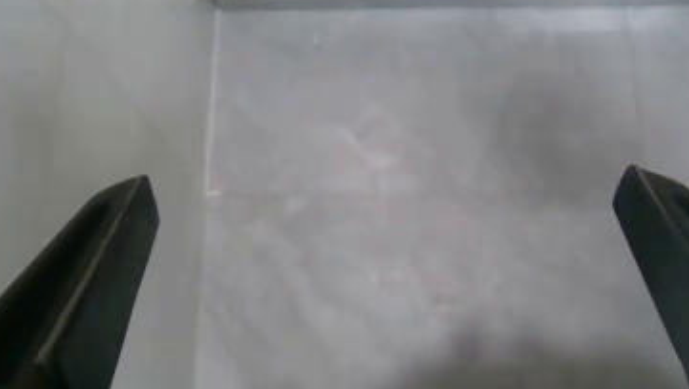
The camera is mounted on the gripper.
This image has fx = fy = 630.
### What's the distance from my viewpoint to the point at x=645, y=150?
78.2 centimetres

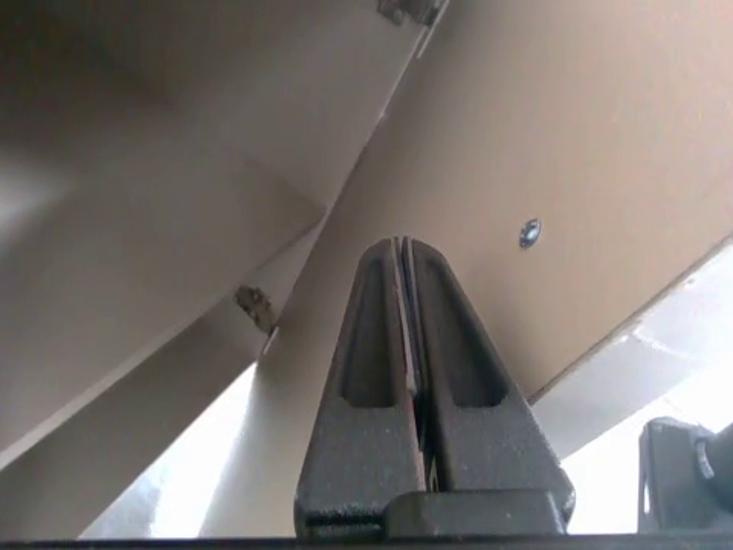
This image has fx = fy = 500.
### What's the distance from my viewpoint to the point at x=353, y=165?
46.6 centimetres

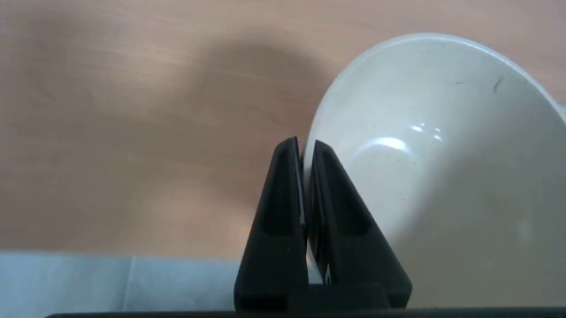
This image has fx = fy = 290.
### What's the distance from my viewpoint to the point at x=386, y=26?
25.8 centimetres

